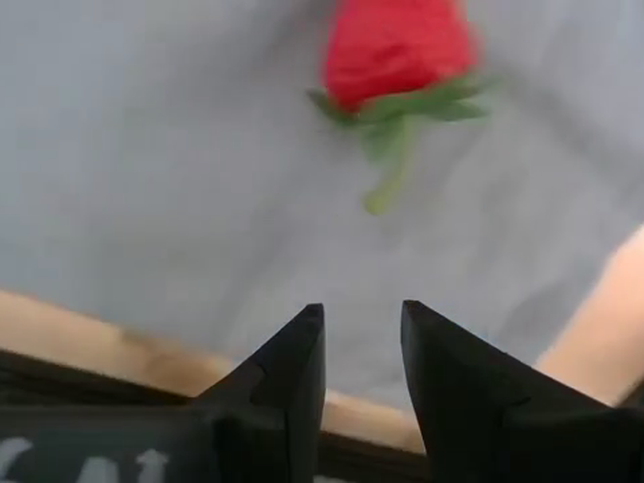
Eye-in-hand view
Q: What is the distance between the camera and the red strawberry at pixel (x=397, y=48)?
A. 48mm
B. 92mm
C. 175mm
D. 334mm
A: B
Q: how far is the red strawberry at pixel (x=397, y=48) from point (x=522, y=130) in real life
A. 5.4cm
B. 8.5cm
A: A
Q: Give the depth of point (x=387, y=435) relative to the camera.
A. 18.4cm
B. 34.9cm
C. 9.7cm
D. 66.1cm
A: A
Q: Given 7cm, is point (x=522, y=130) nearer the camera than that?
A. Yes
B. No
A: B
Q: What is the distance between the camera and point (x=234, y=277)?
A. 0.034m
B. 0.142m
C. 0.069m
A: B
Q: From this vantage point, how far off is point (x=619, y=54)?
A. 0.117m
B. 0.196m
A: A
